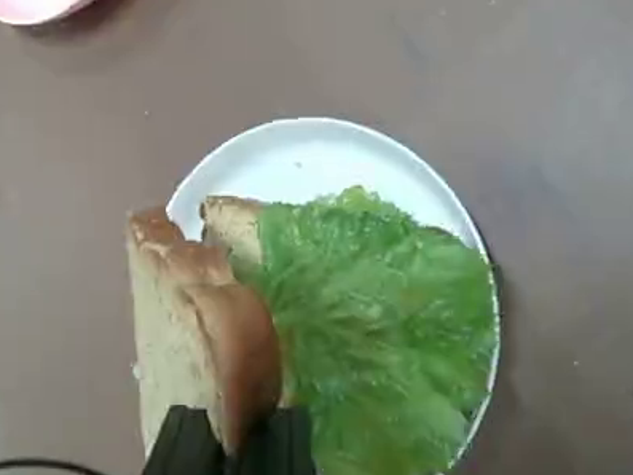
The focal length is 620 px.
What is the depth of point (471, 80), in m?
0.27
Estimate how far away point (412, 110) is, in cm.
27.8
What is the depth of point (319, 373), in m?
0.24
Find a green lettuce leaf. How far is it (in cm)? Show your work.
Position in the image: (377, 295)
Edges: (332, 197), (445, 468)
Size in pixels = √((445 - 332)² + (468 - 197)²) = 294 px
Actual size ≈ 12.0 cm
Distance = focal length × actual size / size in pixels = 620 × 12.0 / 294 = 25.3 cm
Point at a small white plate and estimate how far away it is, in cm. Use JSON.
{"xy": [284, 160], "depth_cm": 30.3}
